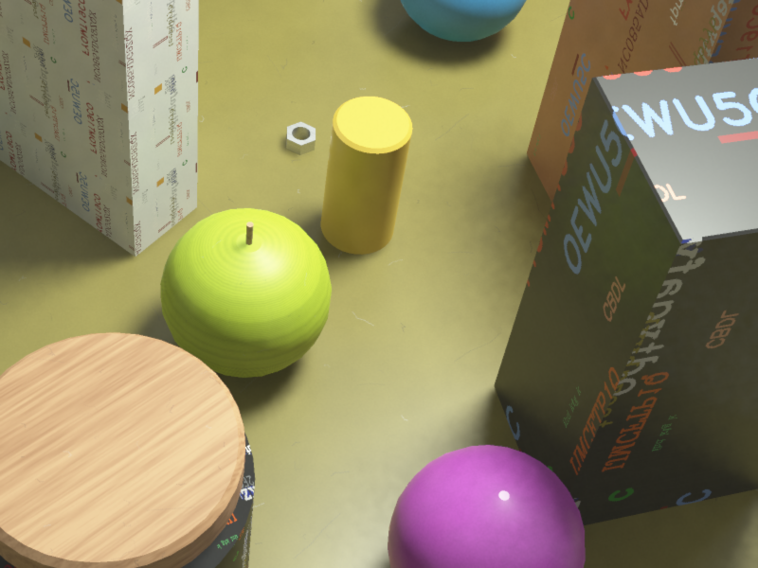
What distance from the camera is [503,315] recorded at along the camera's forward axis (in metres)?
0.557

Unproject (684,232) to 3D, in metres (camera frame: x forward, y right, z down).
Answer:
(0.367, 0.084, -0.014)

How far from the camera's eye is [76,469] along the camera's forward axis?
0.367 metres

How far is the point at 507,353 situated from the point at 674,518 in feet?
0.290

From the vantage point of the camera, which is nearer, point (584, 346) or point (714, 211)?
point (714, 211)

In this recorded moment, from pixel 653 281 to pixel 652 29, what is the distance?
0.140 m

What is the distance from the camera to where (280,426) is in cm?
51.2

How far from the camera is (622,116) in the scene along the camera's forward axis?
1.289 ft

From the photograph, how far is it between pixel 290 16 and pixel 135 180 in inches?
6.88

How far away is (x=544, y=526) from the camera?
1.396 feet

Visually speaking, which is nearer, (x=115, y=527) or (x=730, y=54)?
(x=115, y=527)

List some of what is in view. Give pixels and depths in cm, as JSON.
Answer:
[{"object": "nut", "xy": [300, 133], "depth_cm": 60.6}]

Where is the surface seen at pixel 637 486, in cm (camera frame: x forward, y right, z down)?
(48.4, 9.4, 7.3)

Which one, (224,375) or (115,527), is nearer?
(115,527)

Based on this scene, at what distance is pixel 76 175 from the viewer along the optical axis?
54.3cm

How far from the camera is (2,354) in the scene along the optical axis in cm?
51.8

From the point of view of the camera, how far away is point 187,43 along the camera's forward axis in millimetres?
495

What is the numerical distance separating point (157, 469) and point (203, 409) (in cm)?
2.3
